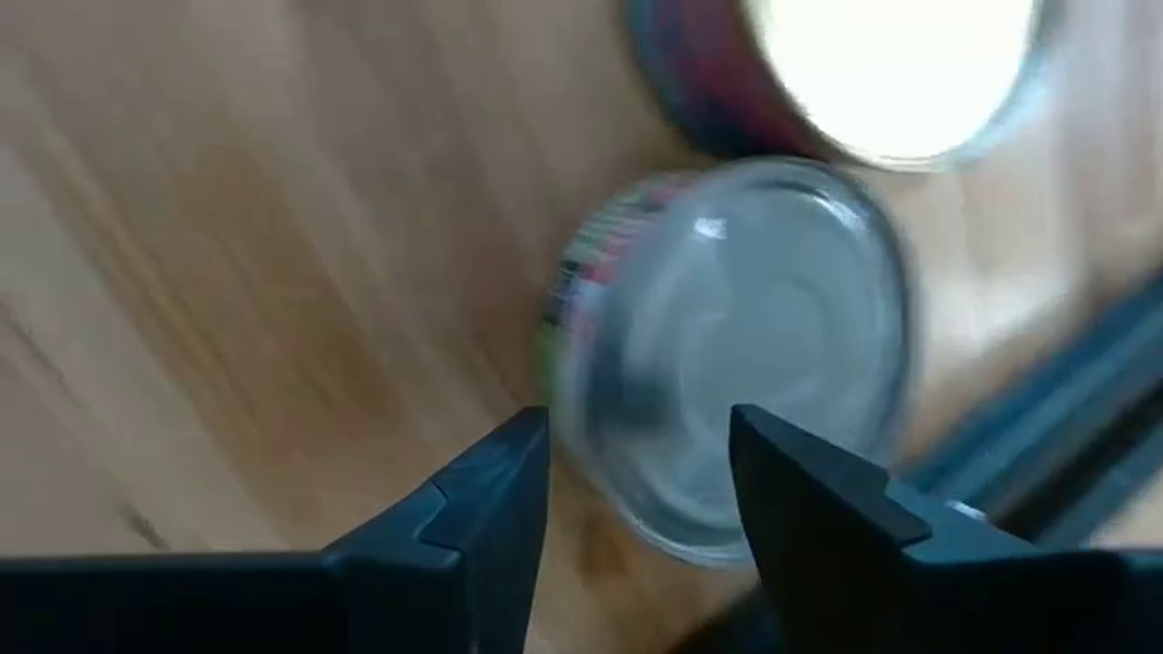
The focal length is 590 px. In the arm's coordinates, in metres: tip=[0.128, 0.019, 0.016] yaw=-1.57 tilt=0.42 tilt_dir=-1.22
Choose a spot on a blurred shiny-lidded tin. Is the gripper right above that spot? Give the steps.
Blurred shiny-lidded tin: pixel (729, 346)
Where the gripper would land: (640, 420)
Gap right in the image ≈ 0.020 m
Gap up in the image ≈ 0.013 m
Image right, in the arm's axes = (cos(yaw), sin(yaw)) = (cos(-1.57), sin(-1.57)) = (0.001, -1.000)
Image up, in the arm's axes = (-sin(yaw), cos(yaw)) = (1.000, 0.001)
Move = gap right · image right + gap up · image up = 0.020 · (0.001, -1.000) + 0.013 · (1.000, 0.001) = (0.013, -0.020) m
New position = tip + move = (0.128, 0.019) + (0.013, -0.020) = (0.141, -0.001) m
Distance to move = √(0.013² + (-0.020)²) = 0.024 m
Lined up (within 0.02 m)? 0.024 ≥ 0.02, so no
